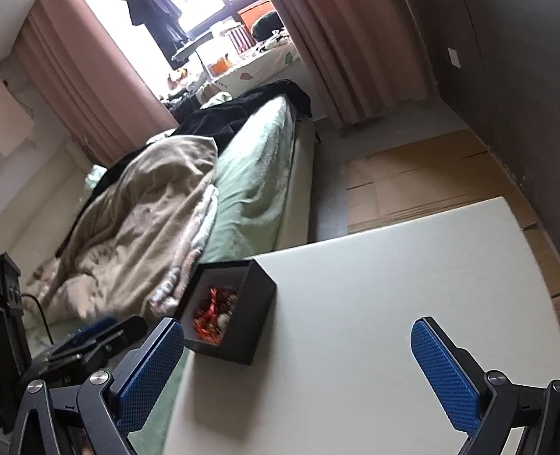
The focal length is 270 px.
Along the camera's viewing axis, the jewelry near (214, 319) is 31.6 centimeters out.
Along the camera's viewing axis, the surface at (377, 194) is 104.1 centimeters out.
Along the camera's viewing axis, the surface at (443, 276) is 23.7 centimeters out.
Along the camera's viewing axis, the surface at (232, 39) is 191.1 centimeters out.
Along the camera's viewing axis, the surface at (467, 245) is 24.1 centimeters out.
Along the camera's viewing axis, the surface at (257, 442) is 20.7 centimeters out.
